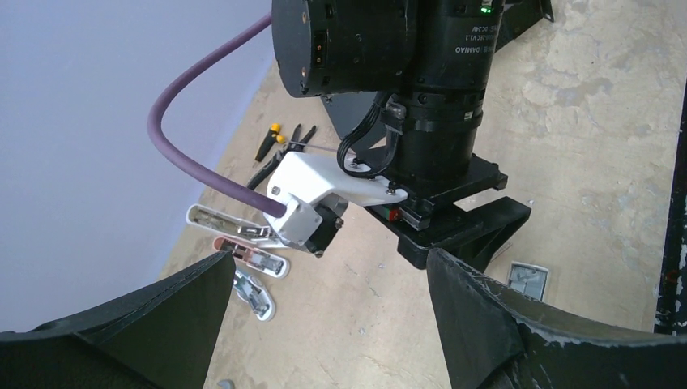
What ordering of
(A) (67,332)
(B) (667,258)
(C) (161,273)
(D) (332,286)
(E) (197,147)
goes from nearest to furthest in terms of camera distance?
1. (A) (67,332)
2. (B) (667,258)
3. (D) (332,286)
4. (C) (161,273)
5. (E) (197,147)

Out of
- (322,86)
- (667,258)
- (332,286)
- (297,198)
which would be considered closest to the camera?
(322,86)

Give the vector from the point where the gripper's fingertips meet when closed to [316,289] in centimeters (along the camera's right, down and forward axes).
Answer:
(-3.2, 8.7, 27.7)

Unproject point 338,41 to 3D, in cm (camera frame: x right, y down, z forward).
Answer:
(-0.4, -6.6, 14.7)

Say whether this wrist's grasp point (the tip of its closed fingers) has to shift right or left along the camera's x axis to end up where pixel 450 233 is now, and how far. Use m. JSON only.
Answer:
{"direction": "right", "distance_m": 0.066}

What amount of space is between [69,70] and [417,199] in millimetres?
632

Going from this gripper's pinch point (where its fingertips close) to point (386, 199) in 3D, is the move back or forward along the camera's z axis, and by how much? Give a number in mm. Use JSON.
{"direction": "forward", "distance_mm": 54}

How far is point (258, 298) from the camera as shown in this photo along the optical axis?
45.5cm

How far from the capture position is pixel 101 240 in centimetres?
61.0

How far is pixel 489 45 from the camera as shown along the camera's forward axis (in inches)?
7.10

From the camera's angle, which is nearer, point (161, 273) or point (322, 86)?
point (322, 86)

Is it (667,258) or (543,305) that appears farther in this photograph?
(667,258)

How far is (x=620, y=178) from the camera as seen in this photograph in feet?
0.959

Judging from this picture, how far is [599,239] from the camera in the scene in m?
0.282

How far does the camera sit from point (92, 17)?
564 mm

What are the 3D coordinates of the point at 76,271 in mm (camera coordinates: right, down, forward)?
(-464, 126, 587)

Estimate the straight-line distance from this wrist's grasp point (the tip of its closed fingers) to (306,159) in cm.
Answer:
7.1

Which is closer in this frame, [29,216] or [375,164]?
[375,164]

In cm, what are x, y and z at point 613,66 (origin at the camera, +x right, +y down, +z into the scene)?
(26.1, -13.0, 34.0)

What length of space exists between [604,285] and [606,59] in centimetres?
23.0

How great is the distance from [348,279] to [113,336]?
0.343 m

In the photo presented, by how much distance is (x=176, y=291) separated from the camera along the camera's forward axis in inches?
3.83

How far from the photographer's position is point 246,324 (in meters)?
0.465

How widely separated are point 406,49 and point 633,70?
298 millimetres

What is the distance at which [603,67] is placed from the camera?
34.5 centimetres

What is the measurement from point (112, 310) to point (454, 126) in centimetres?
17.7

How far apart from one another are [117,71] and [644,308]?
768 mm
